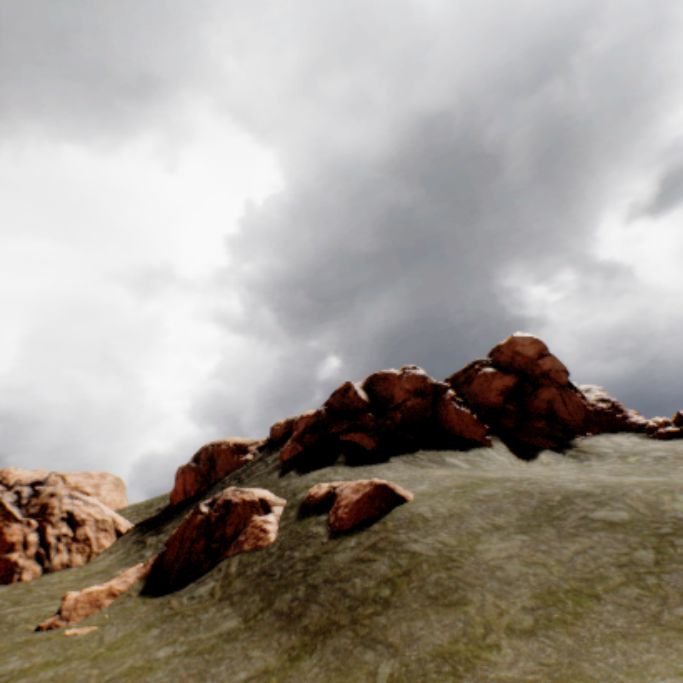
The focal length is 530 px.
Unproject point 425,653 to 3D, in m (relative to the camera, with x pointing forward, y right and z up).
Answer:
(11.18, 1.75, -6.66)

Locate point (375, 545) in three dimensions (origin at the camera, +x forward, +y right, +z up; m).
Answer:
(16.30, 1.01, -6.38)

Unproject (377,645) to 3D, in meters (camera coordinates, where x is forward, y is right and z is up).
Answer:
(11.87, 0.78, -6.91)

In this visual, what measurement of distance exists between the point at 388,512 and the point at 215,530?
27.1 ft

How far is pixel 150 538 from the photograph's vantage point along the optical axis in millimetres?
29989

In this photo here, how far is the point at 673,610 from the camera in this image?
11.7 metres

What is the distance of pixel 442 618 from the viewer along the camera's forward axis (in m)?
12.3

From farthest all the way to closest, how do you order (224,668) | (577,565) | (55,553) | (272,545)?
(55,553) → (272,545) → (577,565) → (224,668)

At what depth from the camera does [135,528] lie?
110 feet

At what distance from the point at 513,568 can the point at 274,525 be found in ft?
33.3

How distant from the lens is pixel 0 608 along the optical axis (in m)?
22.4

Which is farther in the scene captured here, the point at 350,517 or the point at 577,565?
the point at 350,517

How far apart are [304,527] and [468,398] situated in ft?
66.1

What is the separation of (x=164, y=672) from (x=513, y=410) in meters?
26.9

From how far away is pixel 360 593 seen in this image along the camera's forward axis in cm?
1426

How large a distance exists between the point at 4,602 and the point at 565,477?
25179mm

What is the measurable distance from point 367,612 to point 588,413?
2706 centimetres

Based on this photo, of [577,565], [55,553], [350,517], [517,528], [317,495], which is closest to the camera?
[577,565]

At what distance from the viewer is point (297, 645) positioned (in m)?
13.0

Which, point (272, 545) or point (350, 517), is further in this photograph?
point (272, 545)

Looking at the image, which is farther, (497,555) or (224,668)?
(497,555)

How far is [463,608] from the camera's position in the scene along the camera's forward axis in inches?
495

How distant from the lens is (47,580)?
27.1m
